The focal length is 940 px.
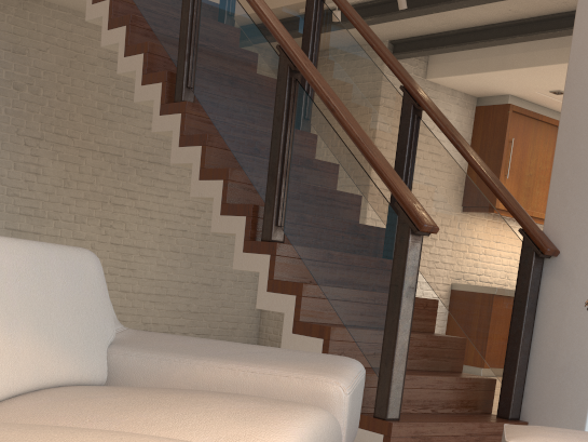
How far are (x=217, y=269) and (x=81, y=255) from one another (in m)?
7.48

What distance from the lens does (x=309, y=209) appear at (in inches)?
193

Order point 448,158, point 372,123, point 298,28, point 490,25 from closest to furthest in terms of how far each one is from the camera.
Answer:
point 448,158, point 372,123, point 298,28, point 490,25

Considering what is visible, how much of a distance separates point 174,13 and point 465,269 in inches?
93.3

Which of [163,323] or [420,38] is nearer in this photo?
[420,38]

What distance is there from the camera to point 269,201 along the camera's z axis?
5107mm

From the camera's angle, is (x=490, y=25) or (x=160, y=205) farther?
(x=160, y=205)

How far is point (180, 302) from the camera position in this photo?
987 centimetres

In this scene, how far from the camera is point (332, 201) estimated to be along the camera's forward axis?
15.6 ft

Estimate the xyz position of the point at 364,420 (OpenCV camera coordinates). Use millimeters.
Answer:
(323, 907, 4304)

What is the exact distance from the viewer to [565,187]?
4.84 m

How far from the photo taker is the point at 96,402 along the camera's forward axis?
2.06m

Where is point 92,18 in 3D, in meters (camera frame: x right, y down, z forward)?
(-1.33, -1.29, 6.88)

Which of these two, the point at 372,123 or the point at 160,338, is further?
the point at 372,123

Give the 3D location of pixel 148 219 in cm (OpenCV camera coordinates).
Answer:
(-143, 1, 965)

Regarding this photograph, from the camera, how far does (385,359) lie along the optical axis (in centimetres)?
426

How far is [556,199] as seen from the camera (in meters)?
4.87

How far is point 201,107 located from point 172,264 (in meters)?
4.12

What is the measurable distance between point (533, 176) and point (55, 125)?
4.80 m

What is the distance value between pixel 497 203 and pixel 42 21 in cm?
457

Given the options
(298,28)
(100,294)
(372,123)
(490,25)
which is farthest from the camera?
(490,25)

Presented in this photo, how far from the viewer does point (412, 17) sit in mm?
8640

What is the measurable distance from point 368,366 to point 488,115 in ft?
19.2
